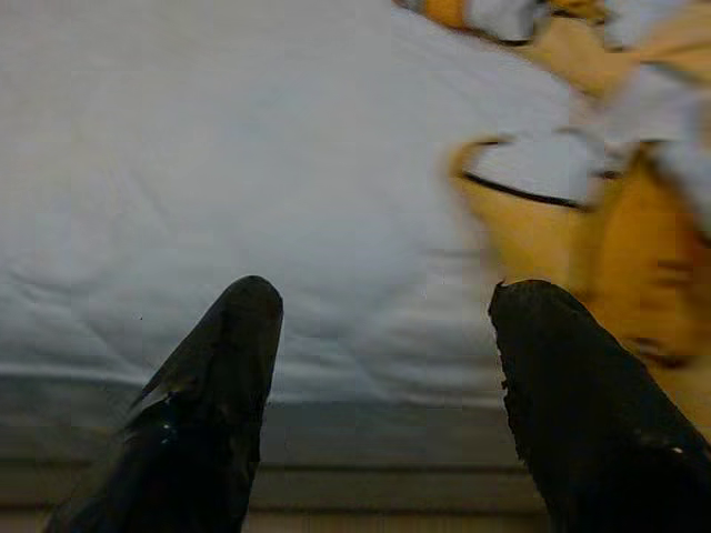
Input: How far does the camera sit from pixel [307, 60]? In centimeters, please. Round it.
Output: I'd say 45 centimeters.
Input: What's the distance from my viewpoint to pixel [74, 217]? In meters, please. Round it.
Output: I'd say 0.33 meters.
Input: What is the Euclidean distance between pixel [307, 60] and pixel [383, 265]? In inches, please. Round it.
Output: Around 10 inches.
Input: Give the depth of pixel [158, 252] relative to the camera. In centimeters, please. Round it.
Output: It's roughly 32 centimeters from the lens.
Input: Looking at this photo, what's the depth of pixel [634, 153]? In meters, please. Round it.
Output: It's 0.30 meters away.
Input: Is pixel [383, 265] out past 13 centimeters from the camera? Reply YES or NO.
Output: YES
